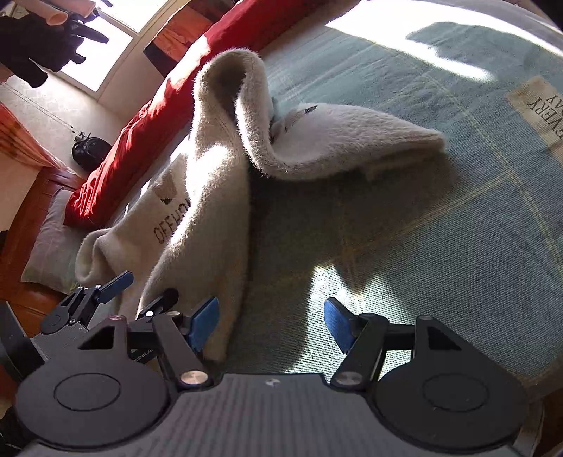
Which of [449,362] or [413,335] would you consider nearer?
[449,362]

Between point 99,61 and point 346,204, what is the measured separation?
285.4cm

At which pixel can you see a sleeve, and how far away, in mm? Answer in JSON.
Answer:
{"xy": [352, 140], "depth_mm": 196}

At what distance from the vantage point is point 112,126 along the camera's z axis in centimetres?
210.9

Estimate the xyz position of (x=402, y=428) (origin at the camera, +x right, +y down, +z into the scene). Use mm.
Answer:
(26, 37, 38)

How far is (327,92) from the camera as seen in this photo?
32.2 cm

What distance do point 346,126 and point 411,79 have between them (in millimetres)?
135

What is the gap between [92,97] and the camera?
6.433 feet

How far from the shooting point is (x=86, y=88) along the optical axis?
6.105 ft

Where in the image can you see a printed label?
(538, 105)

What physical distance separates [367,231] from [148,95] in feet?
8.86

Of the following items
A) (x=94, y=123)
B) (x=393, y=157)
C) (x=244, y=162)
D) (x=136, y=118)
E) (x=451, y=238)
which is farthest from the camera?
(x=94, y=123)

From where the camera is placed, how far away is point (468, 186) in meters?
0.16

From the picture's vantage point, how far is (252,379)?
0.06m

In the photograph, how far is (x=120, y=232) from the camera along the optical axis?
0.44 metres

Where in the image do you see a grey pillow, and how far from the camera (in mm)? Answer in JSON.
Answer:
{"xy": [49, 246], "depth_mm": 1017}

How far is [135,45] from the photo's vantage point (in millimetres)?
1654

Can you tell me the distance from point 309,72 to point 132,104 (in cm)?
255.6

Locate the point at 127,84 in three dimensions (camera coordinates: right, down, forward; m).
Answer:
(-1.426, -1.542, 1.953)

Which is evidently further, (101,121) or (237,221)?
(101,121)
